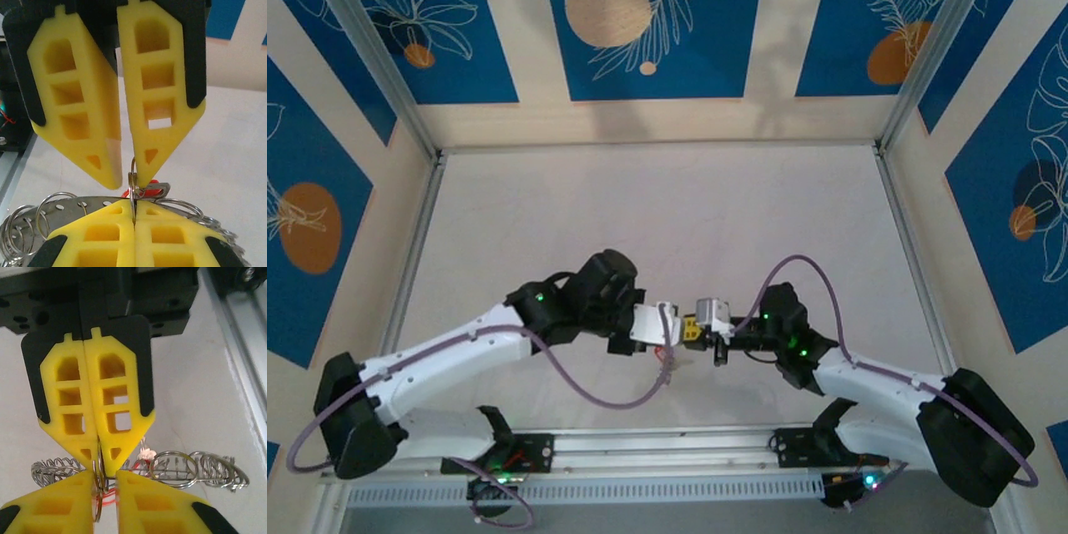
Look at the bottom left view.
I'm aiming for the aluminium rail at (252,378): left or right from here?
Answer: With respect to the fingers, the aluminium rail at (252,378) is located on the right.
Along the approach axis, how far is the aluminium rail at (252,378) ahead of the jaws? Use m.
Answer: The along-axis distance from the fingertips to the aluminium rail at (252,378) works out to 0.163 meters.
